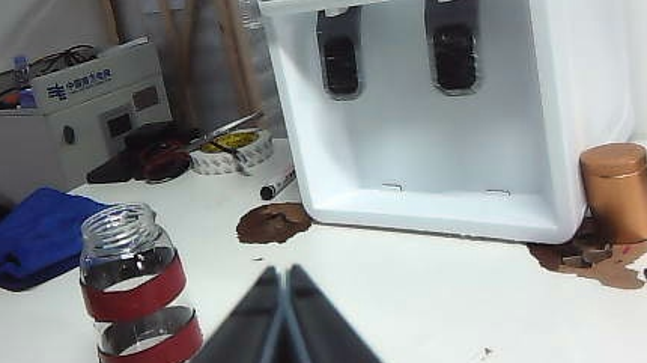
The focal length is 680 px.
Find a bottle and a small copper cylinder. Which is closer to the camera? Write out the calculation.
Bottle: pixel (139, 308), depth ≈ 41.3 cm
Small copper cylinder: pixel (614, 169), depth ≈ 51.5 cm
Depths: 41.3 < 51.5
Answer: bottle
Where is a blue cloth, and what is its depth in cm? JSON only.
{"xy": [32, 247], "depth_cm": 67.0}
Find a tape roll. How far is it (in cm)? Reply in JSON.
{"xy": [253, 143], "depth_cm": 91.6}
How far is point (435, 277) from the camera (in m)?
0.53
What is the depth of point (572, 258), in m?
0.52
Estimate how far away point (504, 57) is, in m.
0.54
